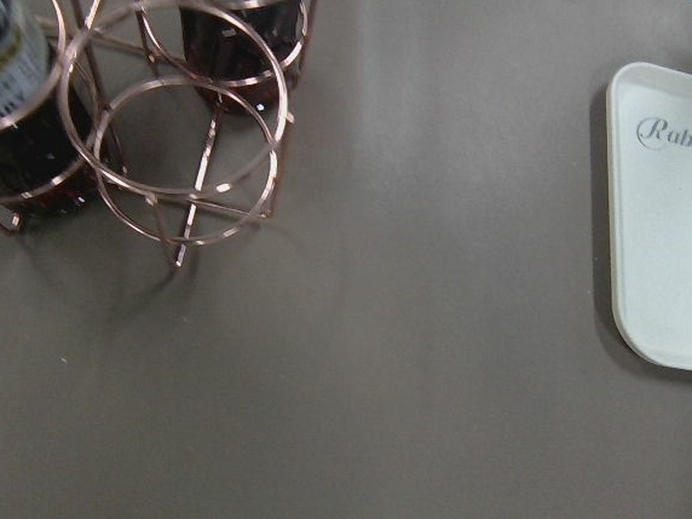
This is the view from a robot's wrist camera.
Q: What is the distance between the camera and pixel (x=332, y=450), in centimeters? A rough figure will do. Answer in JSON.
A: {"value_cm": 31}
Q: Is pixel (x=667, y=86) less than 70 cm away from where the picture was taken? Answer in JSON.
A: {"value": true}
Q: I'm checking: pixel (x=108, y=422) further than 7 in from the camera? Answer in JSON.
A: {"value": true}
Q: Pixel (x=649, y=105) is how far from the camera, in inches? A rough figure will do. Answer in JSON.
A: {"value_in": 17}
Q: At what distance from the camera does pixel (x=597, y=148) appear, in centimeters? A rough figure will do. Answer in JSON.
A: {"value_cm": 41}
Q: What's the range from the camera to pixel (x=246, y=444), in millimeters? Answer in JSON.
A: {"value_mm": 303}
